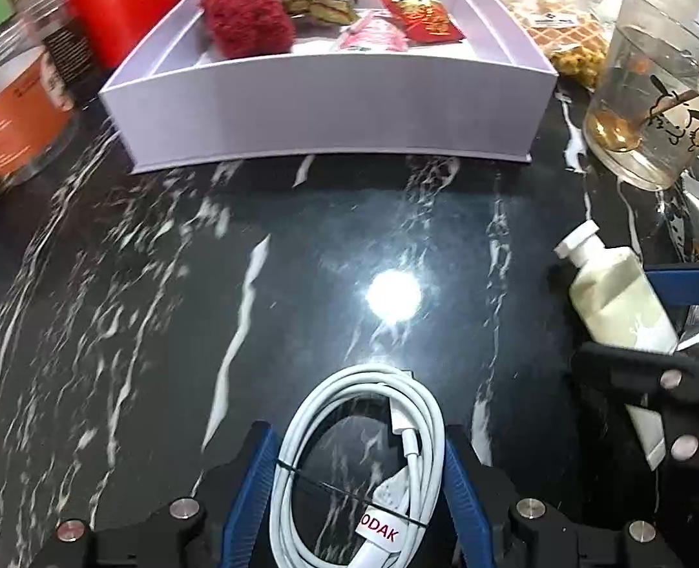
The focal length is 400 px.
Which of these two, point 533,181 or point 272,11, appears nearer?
point 533,181

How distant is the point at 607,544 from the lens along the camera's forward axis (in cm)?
5.7

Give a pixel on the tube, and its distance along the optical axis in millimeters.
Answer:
(606, 293), 134 millimeters

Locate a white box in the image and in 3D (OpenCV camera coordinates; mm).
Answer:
(329, 105), at (-10, -84, 173)

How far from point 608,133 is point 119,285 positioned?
10.67 inches

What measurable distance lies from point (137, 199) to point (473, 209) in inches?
6.76

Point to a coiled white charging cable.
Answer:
(378, 528)

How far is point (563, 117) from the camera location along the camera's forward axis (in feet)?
0.74

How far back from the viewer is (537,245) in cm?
16.8

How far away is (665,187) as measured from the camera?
0.18 m

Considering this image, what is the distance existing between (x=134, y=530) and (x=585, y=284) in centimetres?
16.9

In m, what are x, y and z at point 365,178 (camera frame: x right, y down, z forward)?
(0.008, -0.051, 0.188)

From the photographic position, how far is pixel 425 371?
0.456 feet

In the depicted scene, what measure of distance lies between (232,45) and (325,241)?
162 mm

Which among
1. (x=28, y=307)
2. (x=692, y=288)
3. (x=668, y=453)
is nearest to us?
(x=668, y=453)

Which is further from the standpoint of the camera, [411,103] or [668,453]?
[411,103]

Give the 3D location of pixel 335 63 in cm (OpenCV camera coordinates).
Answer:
(-0.6, -9.6, 15.3)

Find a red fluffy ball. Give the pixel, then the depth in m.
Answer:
[245, 18], 0.207 m

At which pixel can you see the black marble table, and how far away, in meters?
[148,305], 0.155 meters

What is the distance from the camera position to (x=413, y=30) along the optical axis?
253 millimetres

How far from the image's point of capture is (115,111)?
162 millimetres

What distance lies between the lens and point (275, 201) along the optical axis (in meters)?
0.18
